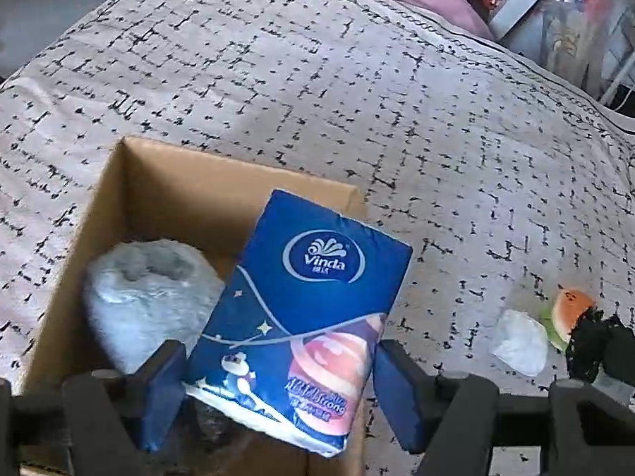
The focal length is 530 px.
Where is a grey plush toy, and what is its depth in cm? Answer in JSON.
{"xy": [145, 297], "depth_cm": 25.3}
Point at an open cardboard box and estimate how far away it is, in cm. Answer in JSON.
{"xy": [174, 192], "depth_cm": 33.2}
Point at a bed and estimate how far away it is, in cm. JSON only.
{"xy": [428, 94], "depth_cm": 58.3}
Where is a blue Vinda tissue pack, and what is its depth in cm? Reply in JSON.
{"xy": [304, 312], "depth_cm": 14.4}
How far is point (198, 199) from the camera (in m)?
0.33
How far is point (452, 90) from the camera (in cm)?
60.0
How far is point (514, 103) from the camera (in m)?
0.61
